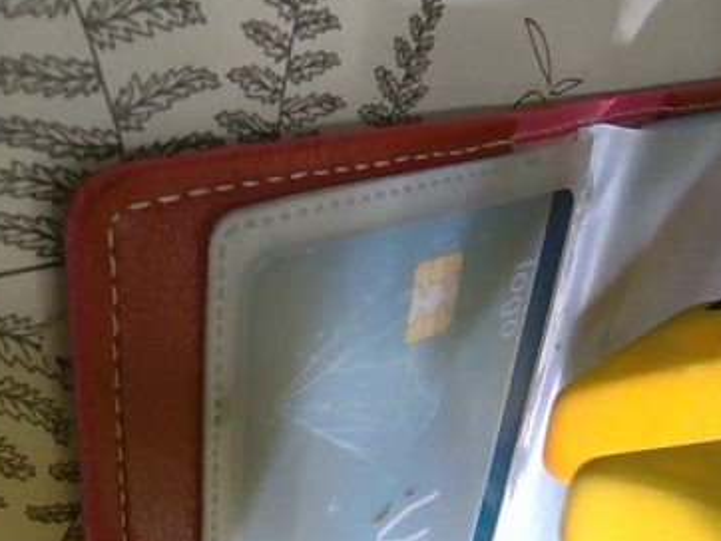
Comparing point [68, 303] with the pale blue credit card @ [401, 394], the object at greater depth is the pale blue credit card @ [401, 394].
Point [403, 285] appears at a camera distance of 9.8 centimetres.
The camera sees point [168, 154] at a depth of 7.3 centimetres.
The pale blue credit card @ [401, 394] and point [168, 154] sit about 4.9 centimetres from each other.
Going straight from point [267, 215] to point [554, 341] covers 6.8 centimetres.
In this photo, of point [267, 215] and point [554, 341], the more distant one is point [554, 341].
